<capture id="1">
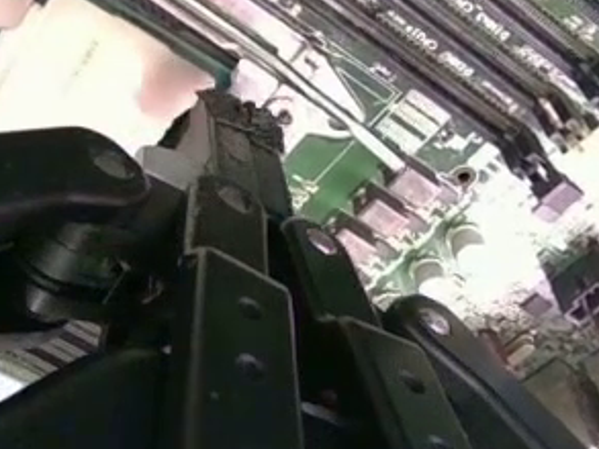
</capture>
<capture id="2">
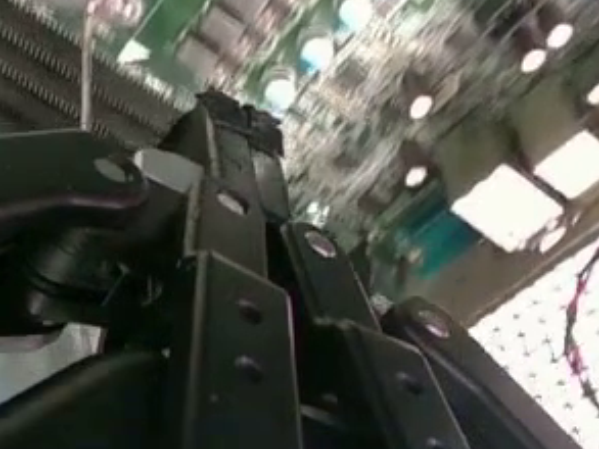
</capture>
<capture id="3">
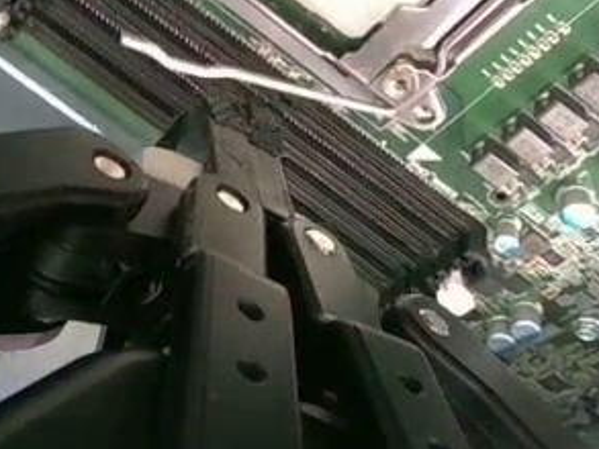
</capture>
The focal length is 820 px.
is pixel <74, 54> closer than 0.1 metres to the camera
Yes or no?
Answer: no
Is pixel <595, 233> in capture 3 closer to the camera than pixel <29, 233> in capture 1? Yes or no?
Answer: no
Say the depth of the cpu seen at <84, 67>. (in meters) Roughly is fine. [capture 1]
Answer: about 0.16 metres
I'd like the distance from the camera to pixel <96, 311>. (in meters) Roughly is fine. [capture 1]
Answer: about 0.11 metres
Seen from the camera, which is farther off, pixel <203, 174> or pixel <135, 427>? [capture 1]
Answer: pixel <203, 174>
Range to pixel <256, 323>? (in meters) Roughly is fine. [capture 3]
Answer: about 0.09 metres
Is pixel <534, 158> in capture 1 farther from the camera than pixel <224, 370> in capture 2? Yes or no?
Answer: yes
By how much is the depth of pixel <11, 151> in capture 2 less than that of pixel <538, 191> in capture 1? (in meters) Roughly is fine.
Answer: 0.08 metres
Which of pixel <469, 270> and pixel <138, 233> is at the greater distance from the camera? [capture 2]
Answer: pixel <469, 270>
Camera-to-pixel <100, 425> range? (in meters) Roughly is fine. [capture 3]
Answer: about 0.07 metres
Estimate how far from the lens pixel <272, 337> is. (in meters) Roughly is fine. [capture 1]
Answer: about 0.09 metres
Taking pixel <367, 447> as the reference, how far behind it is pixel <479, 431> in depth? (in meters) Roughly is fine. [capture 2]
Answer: about 0.02 metres
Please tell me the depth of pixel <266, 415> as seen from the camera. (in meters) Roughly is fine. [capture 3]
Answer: about 0.08 metres
